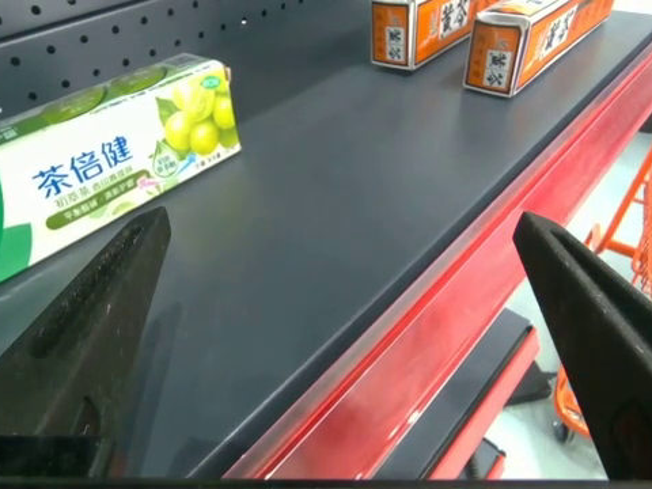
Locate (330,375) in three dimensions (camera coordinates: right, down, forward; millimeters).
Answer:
(1, 43, 146)

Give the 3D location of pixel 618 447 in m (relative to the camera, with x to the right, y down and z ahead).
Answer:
(0.055, 0.038, 0.085)

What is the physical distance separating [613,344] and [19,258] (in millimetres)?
185

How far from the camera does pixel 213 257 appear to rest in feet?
0.572

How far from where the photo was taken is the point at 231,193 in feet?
0.650

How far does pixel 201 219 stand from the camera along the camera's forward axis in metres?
0.186

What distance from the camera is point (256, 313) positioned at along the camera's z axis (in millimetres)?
159

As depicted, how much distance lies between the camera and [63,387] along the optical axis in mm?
71

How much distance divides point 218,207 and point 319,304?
0.215ft

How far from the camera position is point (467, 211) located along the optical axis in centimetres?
20.2

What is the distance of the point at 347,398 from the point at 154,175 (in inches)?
4.71

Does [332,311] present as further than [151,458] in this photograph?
Yes

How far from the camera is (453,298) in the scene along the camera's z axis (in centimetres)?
18.8

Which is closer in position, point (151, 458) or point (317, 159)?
point (151, 458)

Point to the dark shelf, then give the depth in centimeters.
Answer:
(322, 231), 18.7 centimeters

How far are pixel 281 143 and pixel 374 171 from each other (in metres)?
0.050

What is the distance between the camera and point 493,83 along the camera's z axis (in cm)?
27.5

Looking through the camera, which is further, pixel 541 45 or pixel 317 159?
pixel 541 45

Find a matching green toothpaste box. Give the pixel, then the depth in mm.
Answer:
(49,177), 154 mm
